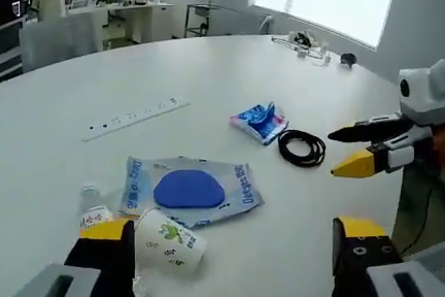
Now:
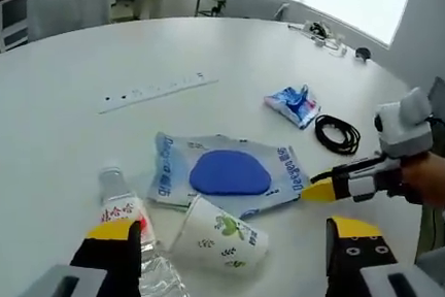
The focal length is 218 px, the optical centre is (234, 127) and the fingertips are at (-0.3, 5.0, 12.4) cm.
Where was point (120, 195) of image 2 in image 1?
[93, 207]
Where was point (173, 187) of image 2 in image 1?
[140, 201]
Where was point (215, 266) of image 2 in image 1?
[162, 263]
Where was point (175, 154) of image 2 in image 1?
[143, 175]
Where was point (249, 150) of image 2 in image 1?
[208, 168]
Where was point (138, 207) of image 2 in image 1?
[107, 217]
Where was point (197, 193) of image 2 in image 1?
[160, 206]
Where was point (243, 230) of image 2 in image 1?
[183, 236]
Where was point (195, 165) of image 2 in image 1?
[158, 183]
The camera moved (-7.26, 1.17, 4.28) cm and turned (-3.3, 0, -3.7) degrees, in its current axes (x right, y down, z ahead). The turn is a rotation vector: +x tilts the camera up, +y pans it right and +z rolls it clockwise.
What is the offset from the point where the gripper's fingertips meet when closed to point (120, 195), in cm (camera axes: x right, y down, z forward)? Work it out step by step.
Match in image 1: (93, 207)
Lens distortion: too large to triangulate
Depth by eye ≈ 18.0 cm
Right of the camera ≈ -10.9 cm
Down from the camera ≈ 6.5 cm
From the fingertips = (right, down, depth) - fingertips = (-10.9, 6.5, 18.0) - (-0.3, 5.0, 12.4) = (-10.6, 1.5, 5.6) cm
Between the fingers? no
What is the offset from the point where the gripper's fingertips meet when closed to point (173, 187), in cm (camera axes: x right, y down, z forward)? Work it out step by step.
Match in image 1: (140, 201)
Lens distortion: too large to triangulate
Depth by eye ≈ 25.3 cm
Right of the camera ≈ -7.4 cm
Down from the camera ≈ 7.3 cm
From the fingertips = (right, down, depth) - fingertips = (-7.4, 7.3, 25.3) - (-0.3, 5.0, 12.4) = (-7.1, 2.3, 12.9) cm
Between the fingers? no
